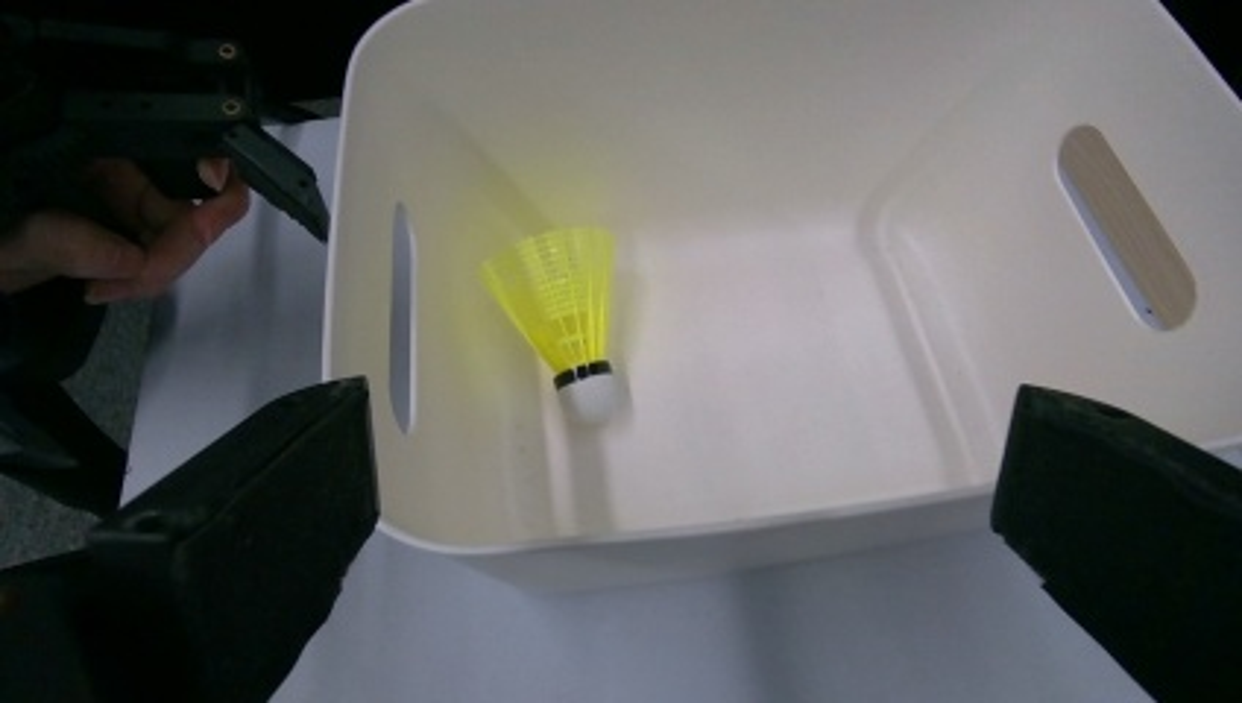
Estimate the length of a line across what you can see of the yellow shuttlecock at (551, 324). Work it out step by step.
Physical span: about 6.7 cm
Edge pixels: (548, 233), (554, 388)
Span in the image = sqrt((554 - 548)^2 + (388 - 233)^2) = 155 px
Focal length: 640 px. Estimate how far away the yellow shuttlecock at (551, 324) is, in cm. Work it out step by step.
Distance from the camera = focal length * physical span / span in the image = 640 * 6.7 / 155 = 27.7 cm
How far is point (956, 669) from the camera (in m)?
0.251
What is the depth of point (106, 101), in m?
0.192
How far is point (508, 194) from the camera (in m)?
0.284
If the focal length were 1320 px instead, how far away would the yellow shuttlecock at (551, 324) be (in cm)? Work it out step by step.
Distance from the camera = focal length * physical span / span in the image = 1320 * 6.7 / 155 = 57.1 cm
